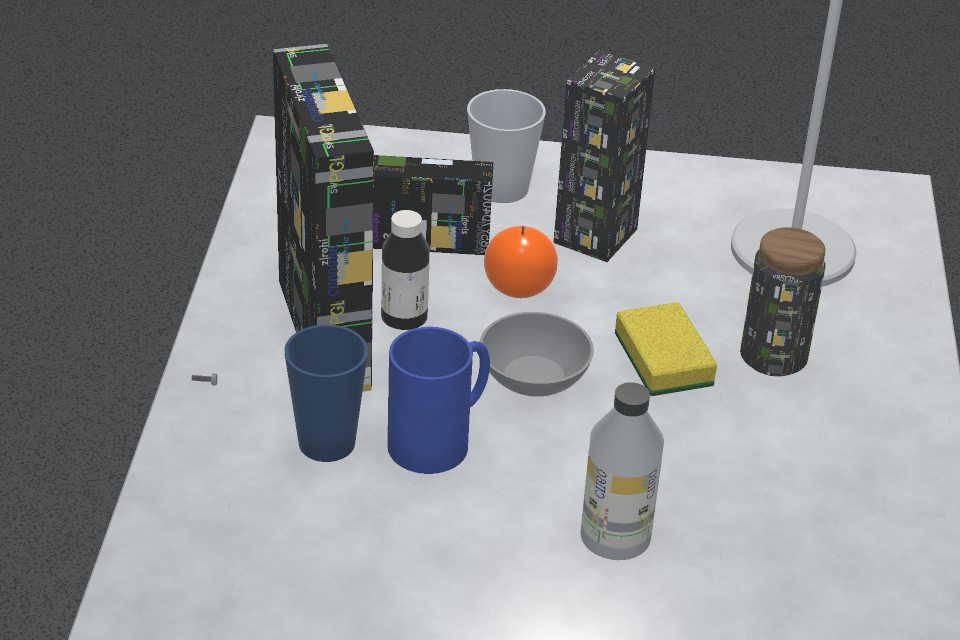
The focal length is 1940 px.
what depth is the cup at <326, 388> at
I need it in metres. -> around 1.75 m
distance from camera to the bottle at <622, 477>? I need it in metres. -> around 1.67 m
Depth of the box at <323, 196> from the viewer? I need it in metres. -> around 1.74 m
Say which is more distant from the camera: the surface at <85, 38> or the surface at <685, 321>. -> the surface at <85, 38>
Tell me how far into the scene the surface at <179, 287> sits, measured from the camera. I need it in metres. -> around 3.24 m
